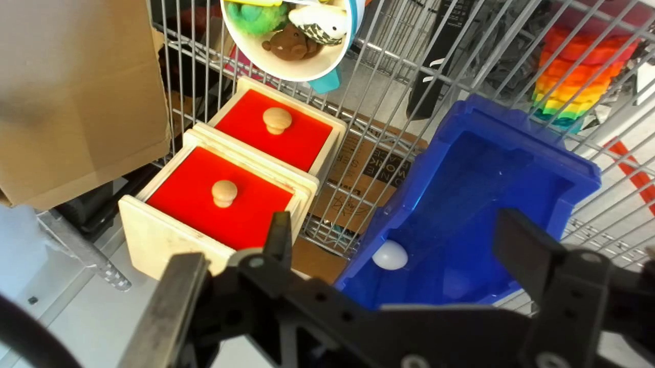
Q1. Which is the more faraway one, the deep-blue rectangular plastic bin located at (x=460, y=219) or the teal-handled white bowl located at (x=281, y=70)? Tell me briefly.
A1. The deep-blue rectangular plastic bin, I'd say.

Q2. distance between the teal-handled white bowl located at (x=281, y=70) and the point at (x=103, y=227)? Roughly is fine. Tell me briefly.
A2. Straight line: 30 in.

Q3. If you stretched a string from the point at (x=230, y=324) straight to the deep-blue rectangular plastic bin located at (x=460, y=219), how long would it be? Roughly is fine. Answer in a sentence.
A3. They're about 16 in apart.

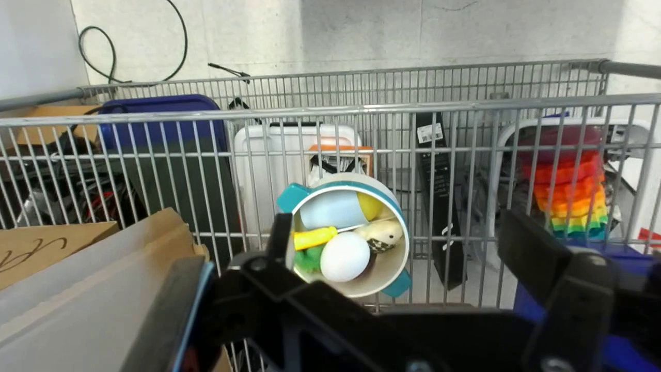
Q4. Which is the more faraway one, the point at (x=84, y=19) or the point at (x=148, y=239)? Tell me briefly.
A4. The point at (x=84, y=19), I'd say.

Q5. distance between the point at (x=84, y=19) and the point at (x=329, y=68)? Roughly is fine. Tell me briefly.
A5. Straight line: 30 in.

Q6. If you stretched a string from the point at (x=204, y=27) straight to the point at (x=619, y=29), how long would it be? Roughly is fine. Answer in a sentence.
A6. They're about 43 in apart.

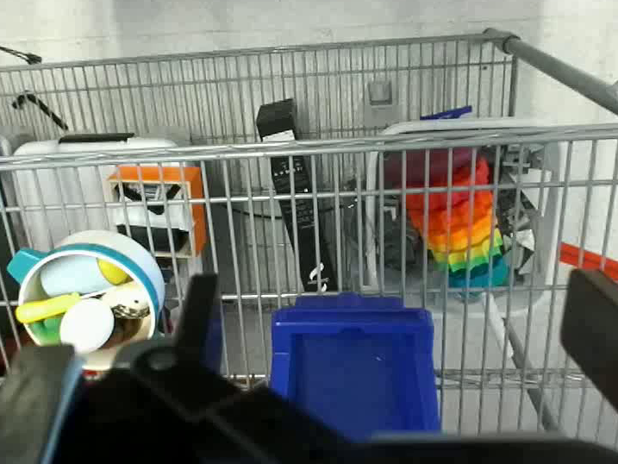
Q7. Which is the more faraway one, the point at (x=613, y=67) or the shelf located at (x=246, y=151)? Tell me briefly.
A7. The point at (x=613, y=67), I'd say.

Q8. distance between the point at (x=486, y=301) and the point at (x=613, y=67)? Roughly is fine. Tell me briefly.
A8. Straight line: 21 in.

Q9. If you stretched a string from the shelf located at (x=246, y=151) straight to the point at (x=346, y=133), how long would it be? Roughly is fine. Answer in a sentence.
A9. They're about 26 in apart.

